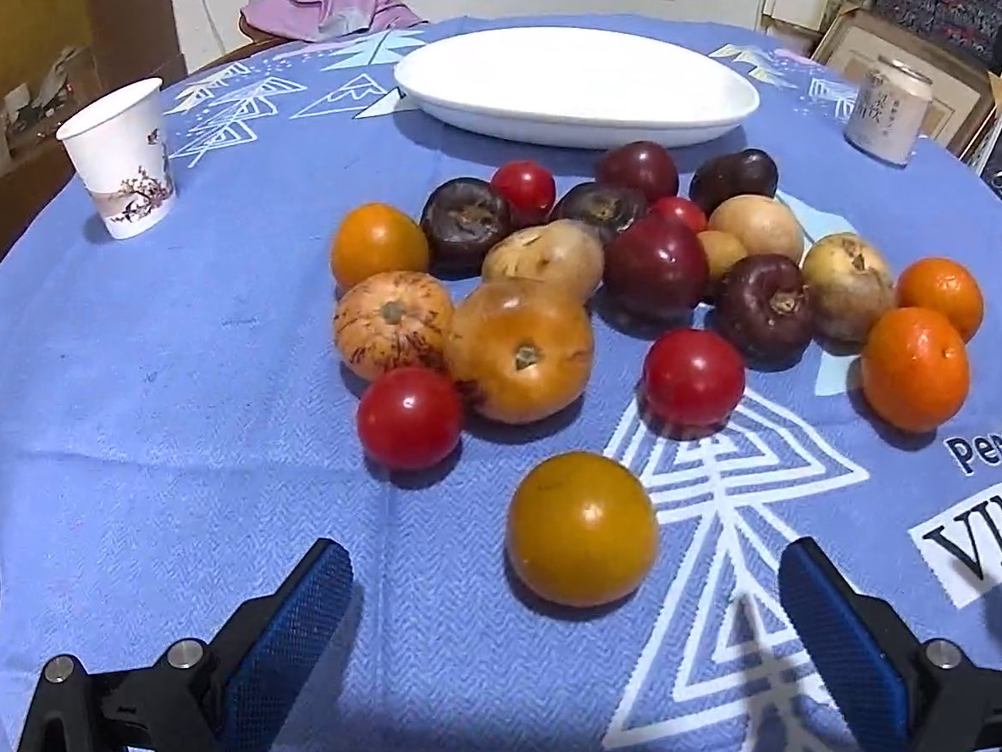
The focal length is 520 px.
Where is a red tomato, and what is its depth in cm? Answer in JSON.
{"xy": [409, 420], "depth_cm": 13.4}
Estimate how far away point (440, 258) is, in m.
0.201
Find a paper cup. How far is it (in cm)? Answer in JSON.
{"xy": [141, 198], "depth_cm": 21.4}
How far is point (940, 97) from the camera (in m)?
0.873
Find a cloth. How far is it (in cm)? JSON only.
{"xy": [334, 7], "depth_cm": 78.4}
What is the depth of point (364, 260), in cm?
17.1
